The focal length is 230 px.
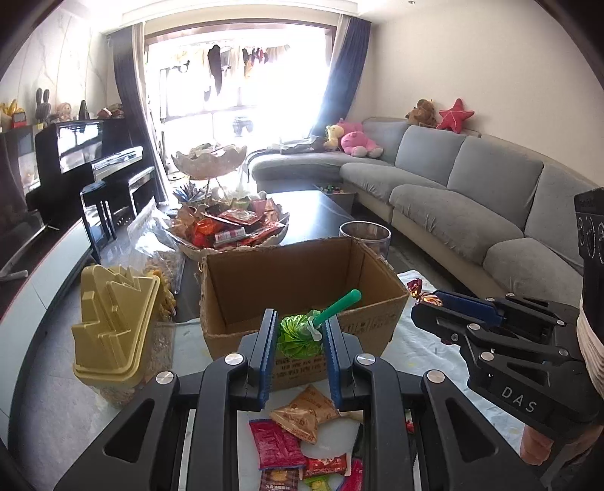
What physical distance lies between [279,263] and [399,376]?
0.281 metres

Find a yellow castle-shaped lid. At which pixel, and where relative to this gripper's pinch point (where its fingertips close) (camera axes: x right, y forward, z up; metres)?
(113, 321), offset (-0.232, 0.083, -0.046)

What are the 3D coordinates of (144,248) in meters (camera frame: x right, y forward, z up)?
(-0.322, 0.405, 0.018)

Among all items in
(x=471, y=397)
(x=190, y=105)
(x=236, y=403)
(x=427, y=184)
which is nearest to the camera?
(x=236, y=403)

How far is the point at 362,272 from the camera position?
35.1cm

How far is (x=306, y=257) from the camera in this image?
351mm

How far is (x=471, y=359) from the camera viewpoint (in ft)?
0.274

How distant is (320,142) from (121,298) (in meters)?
2.288

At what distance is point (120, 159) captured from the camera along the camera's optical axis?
133.0 cm

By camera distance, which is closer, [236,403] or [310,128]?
[236,403]

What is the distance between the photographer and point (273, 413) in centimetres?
23.5

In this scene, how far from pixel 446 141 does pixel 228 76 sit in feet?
8.852

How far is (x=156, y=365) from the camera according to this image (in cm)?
25.6

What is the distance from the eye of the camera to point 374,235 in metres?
0.440

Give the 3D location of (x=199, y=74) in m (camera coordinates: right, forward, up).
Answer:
(-1.335, 2.188, 2.442)

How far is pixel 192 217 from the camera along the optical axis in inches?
19.63

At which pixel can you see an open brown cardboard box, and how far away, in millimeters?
(302, 280), 373 millimeters

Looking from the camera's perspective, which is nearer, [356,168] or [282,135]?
[356,168]

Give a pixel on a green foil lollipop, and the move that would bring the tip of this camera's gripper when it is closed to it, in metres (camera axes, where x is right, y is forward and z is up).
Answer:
(296, 335), offset (-0.001, -0.015, -0.006)

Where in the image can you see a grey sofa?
(453, 189)

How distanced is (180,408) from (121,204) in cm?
210.4
